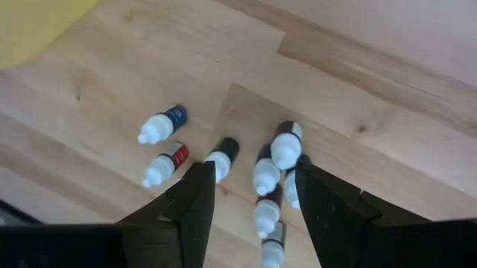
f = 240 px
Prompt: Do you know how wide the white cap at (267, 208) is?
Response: 0.6 inches

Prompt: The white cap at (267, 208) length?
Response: 0.9 inches

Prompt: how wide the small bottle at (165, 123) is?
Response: 0.7 inches

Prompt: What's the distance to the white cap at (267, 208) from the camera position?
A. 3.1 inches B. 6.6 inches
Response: B

